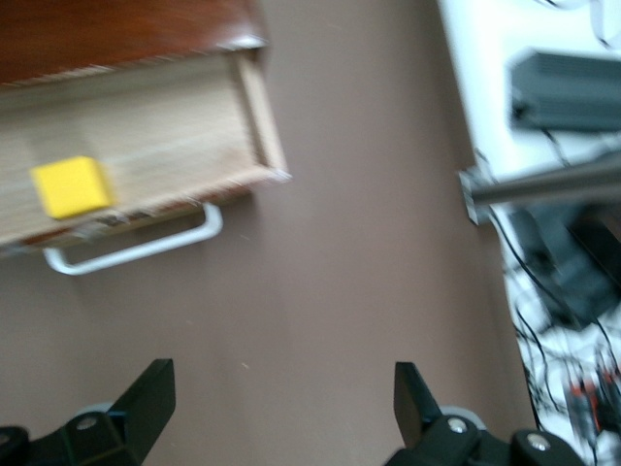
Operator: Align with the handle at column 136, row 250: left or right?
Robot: Left.
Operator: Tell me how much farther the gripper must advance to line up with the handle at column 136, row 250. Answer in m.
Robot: 0.241 m.
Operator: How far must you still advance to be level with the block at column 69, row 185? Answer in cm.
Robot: 19.7 cm.
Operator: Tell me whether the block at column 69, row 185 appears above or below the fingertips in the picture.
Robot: Above.
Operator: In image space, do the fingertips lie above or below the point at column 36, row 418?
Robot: Above.
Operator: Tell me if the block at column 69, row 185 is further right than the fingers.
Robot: No.
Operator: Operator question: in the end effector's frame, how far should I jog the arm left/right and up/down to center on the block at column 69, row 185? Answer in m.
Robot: Left: 0.215 m / up: 0.083 m.
